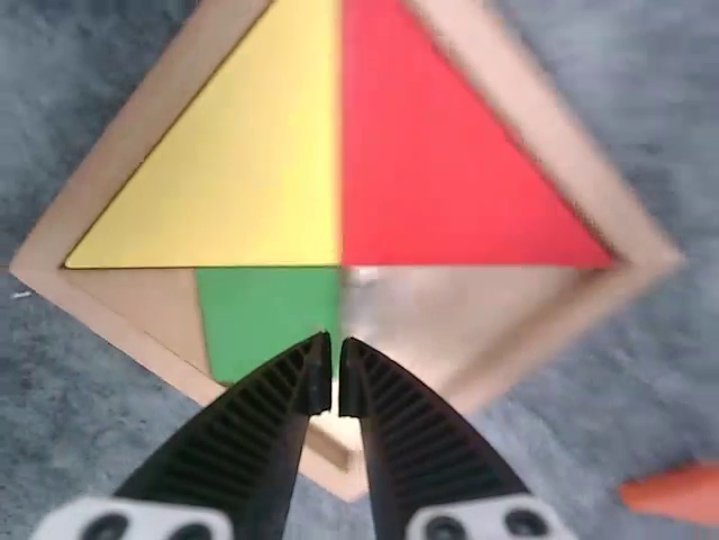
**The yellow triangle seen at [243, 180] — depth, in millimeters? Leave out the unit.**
119

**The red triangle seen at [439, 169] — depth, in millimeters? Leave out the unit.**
119

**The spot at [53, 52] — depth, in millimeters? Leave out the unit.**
116

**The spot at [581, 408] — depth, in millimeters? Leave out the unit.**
161

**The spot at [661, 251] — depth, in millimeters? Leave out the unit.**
127

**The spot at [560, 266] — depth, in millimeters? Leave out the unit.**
130

